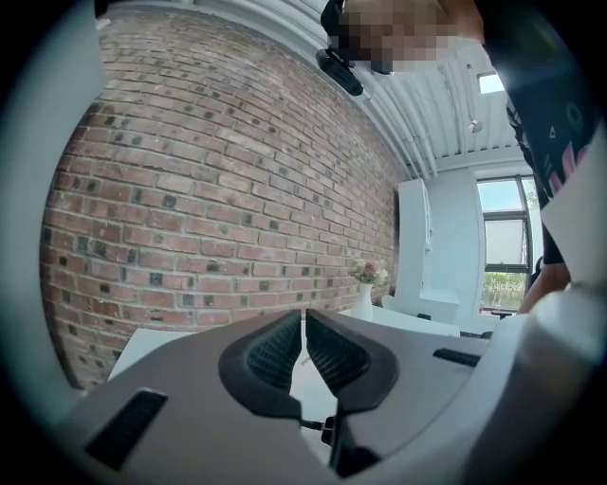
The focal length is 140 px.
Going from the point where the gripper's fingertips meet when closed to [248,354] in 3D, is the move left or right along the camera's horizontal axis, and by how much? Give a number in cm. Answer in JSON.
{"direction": "left", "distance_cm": 3.1}

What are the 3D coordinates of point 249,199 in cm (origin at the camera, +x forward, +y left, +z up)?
(51.1, 19.9, 15.6)

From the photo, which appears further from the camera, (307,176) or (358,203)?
(358,203)

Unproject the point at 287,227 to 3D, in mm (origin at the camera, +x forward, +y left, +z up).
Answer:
(616, 64, 56)

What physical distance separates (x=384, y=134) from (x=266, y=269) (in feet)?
7.257

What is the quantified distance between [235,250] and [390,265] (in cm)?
151.2

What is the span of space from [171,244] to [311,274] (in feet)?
1.931

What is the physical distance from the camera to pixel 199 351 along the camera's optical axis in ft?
0.150

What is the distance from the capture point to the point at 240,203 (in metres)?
0.490

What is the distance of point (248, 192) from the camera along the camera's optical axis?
1.671ft

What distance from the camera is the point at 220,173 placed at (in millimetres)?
442

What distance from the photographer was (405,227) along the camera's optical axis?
1.351 m

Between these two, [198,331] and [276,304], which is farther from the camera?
[276,304]

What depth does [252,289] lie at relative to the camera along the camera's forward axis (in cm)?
51.6

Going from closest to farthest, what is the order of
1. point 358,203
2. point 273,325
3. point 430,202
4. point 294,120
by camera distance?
1. point 273,325
2. point 294,120
3. point 358,203
4. point 430,202

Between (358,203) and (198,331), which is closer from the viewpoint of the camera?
(198,331)

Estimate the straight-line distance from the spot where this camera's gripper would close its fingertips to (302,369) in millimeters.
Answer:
428

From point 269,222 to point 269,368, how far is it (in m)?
0.534

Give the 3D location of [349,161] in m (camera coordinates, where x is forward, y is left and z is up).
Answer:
(0.940, -0.341, 0.579)

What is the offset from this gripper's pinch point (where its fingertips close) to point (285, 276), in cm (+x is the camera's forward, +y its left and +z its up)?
(49.5, 8.4, -10.0)

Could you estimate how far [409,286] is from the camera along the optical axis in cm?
121.8

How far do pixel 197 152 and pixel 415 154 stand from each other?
258.1 centimetres

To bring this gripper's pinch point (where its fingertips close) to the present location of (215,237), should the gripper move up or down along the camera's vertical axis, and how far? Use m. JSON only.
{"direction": "up", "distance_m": 0.065}

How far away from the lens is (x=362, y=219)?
3.339ft

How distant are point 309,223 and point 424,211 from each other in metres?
1.345

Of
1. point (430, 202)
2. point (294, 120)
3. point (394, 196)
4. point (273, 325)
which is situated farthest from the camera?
point (430, 202)

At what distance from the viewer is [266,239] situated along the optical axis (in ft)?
1.822
